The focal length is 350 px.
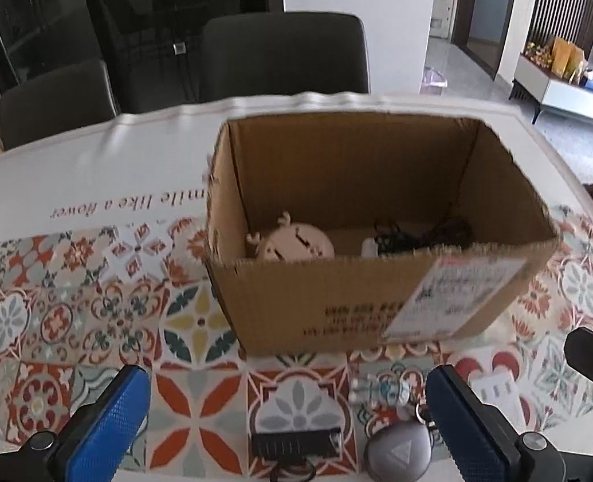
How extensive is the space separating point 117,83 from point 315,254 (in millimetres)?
1611

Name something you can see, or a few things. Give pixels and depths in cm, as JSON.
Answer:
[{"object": "round grey tag", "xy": [398, 455], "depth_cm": 22.4}, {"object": "pink round toy", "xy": [296, 242], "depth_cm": 32.4}, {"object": "little figurine", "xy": [380, 390], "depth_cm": 26.4}, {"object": "cardboard box", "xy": [365, 304], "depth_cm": 22.9}, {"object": "patterned runner", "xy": [62, 304], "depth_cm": 34.8}]

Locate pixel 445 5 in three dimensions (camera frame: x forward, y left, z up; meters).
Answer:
(2.734, -1.493, 2.398)

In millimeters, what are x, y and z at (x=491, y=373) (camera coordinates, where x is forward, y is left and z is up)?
(286, -191, -124)

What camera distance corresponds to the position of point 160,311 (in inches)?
13.45

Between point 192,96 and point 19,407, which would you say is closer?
point 19,407

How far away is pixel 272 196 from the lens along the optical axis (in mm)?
346

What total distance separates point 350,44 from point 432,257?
26.75 inches

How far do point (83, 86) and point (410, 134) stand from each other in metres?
0.682

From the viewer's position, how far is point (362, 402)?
26.7 centimetres

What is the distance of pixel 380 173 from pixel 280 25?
1.839 ft

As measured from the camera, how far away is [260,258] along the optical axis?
32.3 centimetres

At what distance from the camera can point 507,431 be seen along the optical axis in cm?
6.8

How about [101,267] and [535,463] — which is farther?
[101,267]

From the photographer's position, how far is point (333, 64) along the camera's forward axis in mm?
722

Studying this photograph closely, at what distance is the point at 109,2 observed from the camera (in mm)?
1103

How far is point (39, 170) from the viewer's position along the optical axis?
532mm

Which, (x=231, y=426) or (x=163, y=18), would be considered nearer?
(x=231, y=426)
